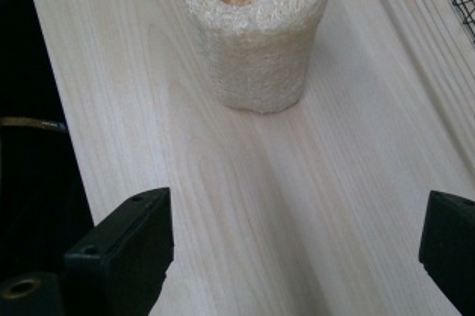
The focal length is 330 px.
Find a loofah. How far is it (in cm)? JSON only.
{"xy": [256, 34], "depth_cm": 12.3}
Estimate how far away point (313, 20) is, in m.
0.132
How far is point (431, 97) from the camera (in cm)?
18.9
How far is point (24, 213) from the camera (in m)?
0.288
